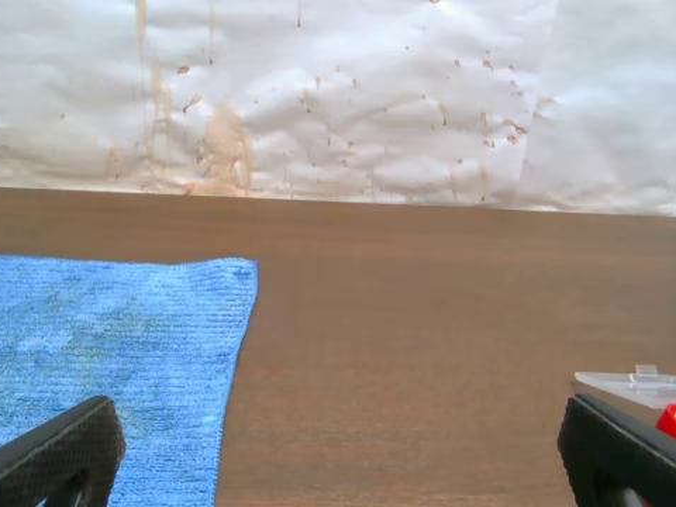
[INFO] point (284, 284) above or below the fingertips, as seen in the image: Above.
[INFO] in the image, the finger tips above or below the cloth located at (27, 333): Below.
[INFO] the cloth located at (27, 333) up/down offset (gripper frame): Down: 14cm.
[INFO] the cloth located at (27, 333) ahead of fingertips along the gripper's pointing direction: 21cm.
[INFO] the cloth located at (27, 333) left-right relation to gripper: Left.
